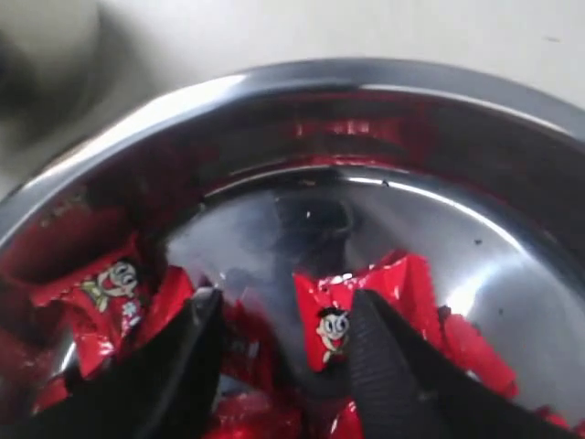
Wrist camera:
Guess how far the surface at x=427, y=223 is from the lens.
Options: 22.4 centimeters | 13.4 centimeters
13.4 centimeters
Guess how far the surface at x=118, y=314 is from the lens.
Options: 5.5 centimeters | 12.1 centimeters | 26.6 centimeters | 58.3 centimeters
12.1 centimeters
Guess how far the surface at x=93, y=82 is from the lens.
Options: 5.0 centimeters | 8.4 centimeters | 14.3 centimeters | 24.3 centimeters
14.3 centimeters
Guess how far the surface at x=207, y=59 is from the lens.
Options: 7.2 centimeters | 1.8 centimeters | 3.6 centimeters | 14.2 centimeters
14.2 centimeters
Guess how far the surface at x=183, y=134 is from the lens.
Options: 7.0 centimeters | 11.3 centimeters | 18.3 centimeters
11.3 centimeters
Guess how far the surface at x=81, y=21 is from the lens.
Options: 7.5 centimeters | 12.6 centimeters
12.6 centimeters
